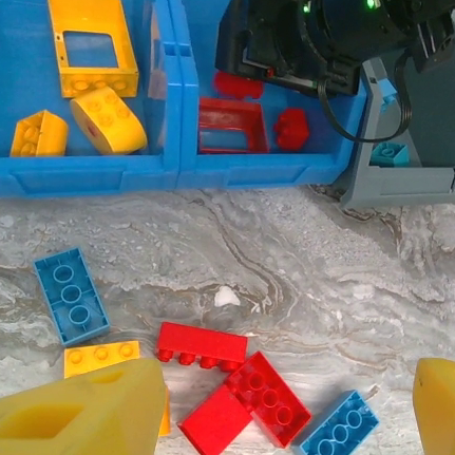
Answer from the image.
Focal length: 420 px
The orange brick at pixel <99, 357> sits 23.1 centimeters from the gripper's fingertips.
Seen from the camera, the light blue brick at pixel <336, 434> lies at a depth of 31.6 centimeters.
The approach-axis offset between the TCP and the grey bin at pixel <447, 118> is 39.1 centimeters.
The approach depth from the fingertips to the blue bin at pixel <55, 173> is about 20.5 centimeters.
Before approaching the light blue brick at pixel <336, 434>, the arm must first move 3.8 centimeters to the right and 21.0 centimeters down.
With respect to the fingers, the blue bin at pixel <55, 173> is located on the left.
For the fingers to line up with the grey bin at pixel <447, 118>, the hand should shift 17.4 centimeters to the right.
